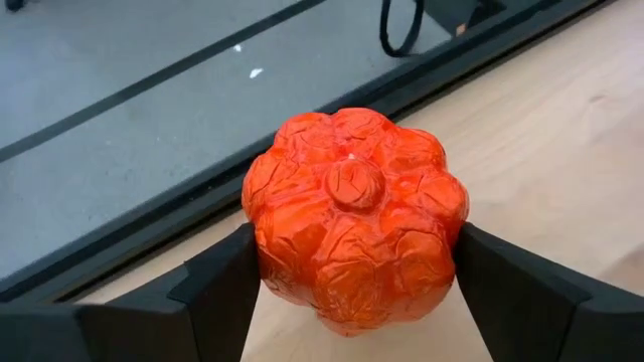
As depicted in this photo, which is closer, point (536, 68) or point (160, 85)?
point (536, 68)

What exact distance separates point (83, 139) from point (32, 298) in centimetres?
124.7

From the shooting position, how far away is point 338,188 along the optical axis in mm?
89

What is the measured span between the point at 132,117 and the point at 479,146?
4.137 feet

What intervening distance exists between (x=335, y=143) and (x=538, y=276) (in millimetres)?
62

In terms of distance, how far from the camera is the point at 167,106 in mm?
1151

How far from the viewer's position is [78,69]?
1.262 meters

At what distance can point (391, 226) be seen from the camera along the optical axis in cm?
8.5

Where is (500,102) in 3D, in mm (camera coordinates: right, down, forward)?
(95, -44, 174)

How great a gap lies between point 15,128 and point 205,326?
1.577m

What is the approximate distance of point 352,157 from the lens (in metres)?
0.096

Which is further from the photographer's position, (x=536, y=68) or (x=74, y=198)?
(x=74, y=198)

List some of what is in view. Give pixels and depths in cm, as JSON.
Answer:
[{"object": "small toy tomato", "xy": [354, 217], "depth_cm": 8.7}]

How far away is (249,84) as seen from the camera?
114.4cm

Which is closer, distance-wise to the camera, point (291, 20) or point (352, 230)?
point (352, 230)

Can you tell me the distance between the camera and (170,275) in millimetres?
70

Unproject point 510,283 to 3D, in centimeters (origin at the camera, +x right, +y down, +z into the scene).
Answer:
(4.2, 2.3, 7.4)

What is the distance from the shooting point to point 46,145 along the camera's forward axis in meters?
1.145
